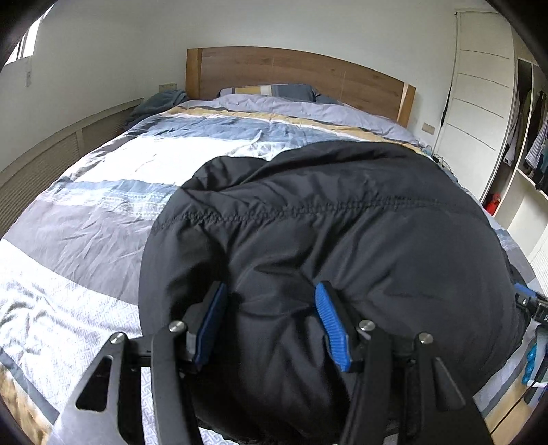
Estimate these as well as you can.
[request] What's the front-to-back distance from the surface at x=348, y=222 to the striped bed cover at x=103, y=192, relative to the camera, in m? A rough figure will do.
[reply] About 0.17 m
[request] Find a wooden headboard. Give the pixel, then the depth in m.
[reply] x=301, y=75, 1.21 m
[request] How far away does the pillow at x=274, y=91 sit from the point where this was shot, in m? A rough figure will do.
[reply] About 1.21 m
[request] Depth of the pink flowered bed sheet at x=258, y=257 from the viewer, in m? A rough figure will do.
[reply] Not found
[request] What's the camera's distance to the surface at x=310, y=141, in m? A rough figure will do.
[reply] About 0.69 m
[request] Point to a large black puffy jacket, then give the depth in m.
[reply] x=343, y=233, 0.16 m
